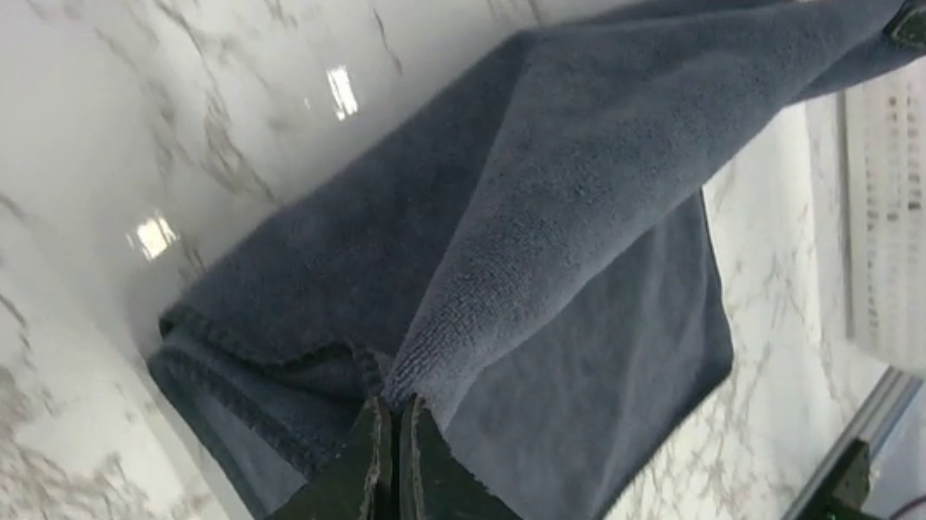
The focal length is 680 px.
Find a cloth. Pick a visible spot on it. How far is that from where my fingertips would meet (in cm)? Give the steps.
Where the fingertips would meet: pixel (396, 412), depth: about 14.9 cm
Cloth: pixel (506, 266), depth: about 16.3 cm
Ahead = object depth - fingertip depth = 16.3 - 14.9 = 1.4 cm
Right of the fingertips: about 2.6 cm
Down from the fingertips: about -3.4 cm
Total distance = sqrt(ahead^2 + right^2 + down^2) = sqrt(1.4^2 + 2.6^2 + (-3.4)^2) = 4.5 cm
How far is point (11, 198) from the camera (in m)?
0.173
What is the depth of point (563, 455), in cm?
32.4
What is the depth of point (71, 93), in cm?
17.7
